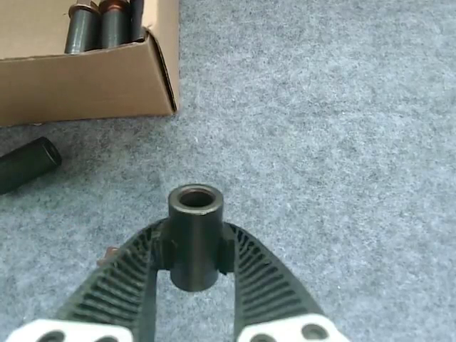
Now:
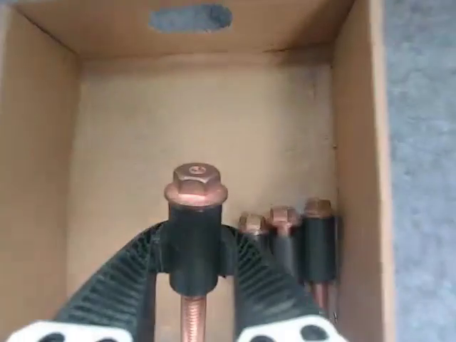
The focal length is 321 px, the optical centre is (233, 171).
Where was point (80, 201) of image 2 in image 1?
out of view
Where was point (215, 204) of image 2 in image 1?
moved
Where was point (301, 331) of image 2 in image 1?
on the gripper
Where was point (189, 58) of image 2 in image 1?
out of view
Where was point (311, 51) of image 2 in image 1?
out of view
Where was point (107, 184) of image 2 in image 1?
out of view
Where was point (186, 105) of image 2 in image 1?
out of view
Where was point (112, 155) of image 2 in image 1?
out of view
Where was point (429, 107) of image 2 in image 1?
out of view
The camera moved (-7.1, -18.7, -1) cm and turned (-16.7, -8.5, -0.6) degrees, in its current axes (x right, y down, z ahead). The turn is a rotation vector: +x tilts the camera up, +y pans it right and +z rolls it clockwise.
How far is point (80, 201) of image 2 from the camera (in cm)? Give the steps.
Match in image 1: out of view, so can't triangulate
Depth by eye ≈ 22.4 cm
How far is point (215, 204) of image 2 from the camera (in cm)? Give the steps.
Match in image 1: it moved, so can't triangulate
Depth by eye ≈ 10.6 cm
